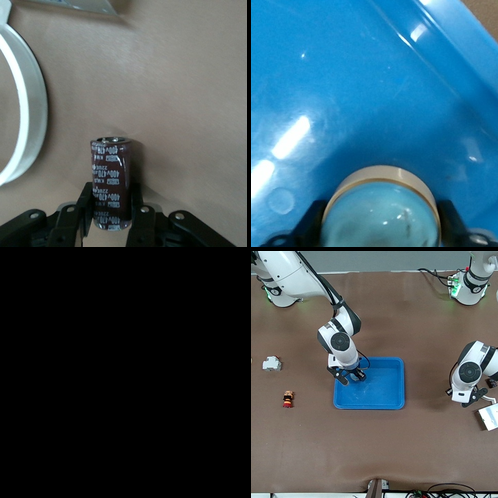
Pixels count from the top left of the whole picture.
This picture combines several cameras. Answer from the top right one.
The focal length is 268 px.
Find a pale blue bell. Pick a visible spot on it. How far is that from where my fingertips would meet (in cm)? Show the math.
Where the fingertips would meet: pixel (382, 209), depth ≈ 16.4 cm
Pale blue bell: pixel (379, 219), depth ≈ 11.7 cm
Forward = object depth − fingertip depth = 11.7 − 16.4 = -4.7 cm
Right of the fingertips ≈ 0.2 cm
Down from the fingertips ≈ -1.3 cm
Total distance = √(forward² + right² + down²) = √((-4.7)² + 0.2² + (-1.3)²) = 4.9 cm
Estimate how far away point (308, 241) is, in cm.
12.4
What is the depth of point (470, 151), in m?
0.144
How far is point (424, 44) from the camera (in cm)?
13.2
